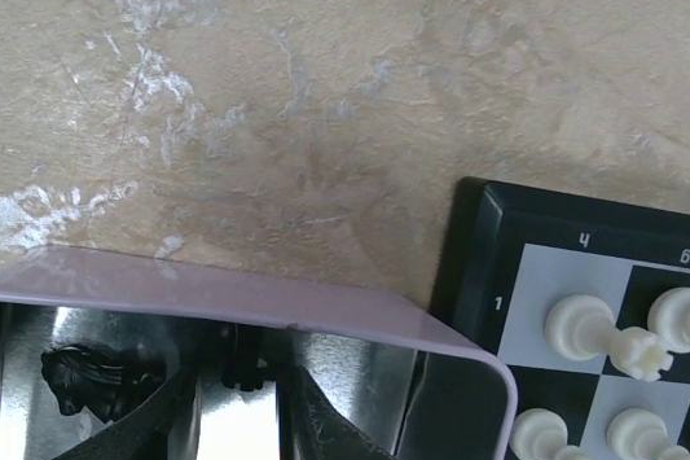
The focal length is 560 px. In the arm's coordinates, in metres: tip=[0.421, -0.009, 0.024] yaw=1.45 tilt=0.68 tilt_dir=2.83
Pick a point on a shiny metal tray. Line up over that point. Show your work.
Shiny metal tray: pixel (421, 389)
Where the gripper would land: (245, 377)
Offset right in the picture ≈ 0.050 m
Offset up in the picture ≈ -0.006 m
Picture right, in the arm's axes = (cos(yaw), sin(yaw)) = (cos(1.45), sin(1.45)) = (0.121, 0.993)
Picture up, in the arm's axes = (-sin(yaw), cos(yaw)) = (-0.993, 0.121)
Move = offset right × picture right + offset up × picture up = 0.050 × (0.121, 0.993) + (-0.006) × (-0.993, 0.121) = (0.012, 0.049) m
Goal = tip + move = (0.421, -0.009) + (0.012, 0.049) = (0.433, 0.040) m
Distance to move = √(0.012² + 0.049²) = 0.050 m
Lined up to begin with (within 0.02 m)? 0.050 ≥ 0.02, so no
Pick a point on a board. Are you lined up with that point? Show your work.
Board: pixel (558, 244)
Where the gripper would land: (245, 377)
Offset right in the picture ≈ 0.079 m
Offset up in the picture ≈ 0.037 m
Picture right, in the arm's axes = (cos(yaw), sin(yaw)) = (cos(1.45), sin(1.45)) = (0.121, 0.993)
Picture up, in the arm's axes = (-sin(yaw), cos(yaw)) = (-0.993, 0.121)
Move = offset right × picture right + offset up × picture up = 0.079 × (0.121, 0.993) + 0.037 × (-0.993, 0.121) = (-0.027, 0.083) m
Goal = tip + move = (0.421, -0.009) + (-0.027, 0.083) = (0.394, 0.074) m
Distance to move = √((-0.027)² + 0.083²) = 0.087 m
Lined up (within 0.02 m)? 0.087 ≥ 0.02, so no
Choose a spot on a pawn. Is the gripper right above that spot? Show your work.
Pawn: pixel (638, 442)
Where the gripper would land: (245, 377)
Offset right in the picture ≈ 0.108 m
Offset up in the picture ≈ -0.019 m
Picture right, in the arm's axes = (cos(yaw), sin(yaw)) = (cos(1.45), sin(1.45)) = (0.121, 0.993)
Picture up, in the arm's axes = (-sin(yaw), cos(yaw)) = (-0.993, 0.121)
Move = offset right × picture right + offset up × picture up = 0.108 × (0.121, 0.993) + (-0.019) × (-0.993, 0.121) = (0.032, 0.105) m
Goal = tip + move = (0.421, -0.009) + (0.032, 0.105) = (0.453, 0.096) m
Distance to move = √(0.032² + 0.105²) = 0.110 m
Lined up (within 0.02 m)? 0.110 ≥ 0.02, so no
